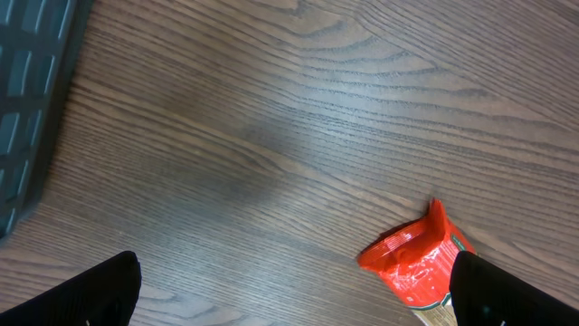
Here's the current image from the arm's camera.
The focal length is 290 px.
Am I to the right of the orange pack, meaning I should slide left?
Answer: no
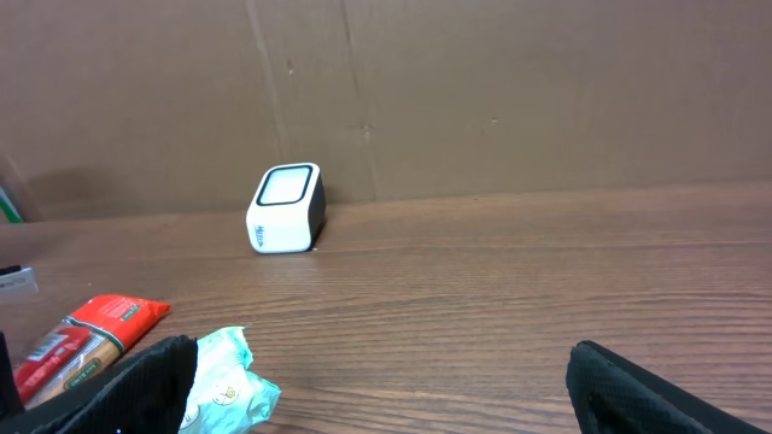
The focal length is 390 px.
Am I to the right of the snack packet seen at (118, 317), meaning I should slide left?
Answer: yes
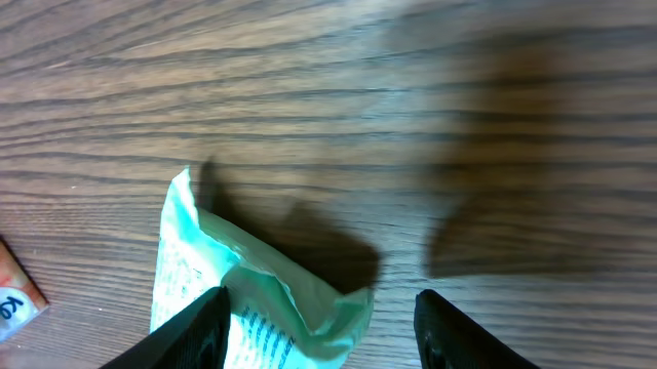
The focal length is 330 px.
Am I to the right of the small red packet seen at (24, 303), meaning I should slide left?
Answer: yes
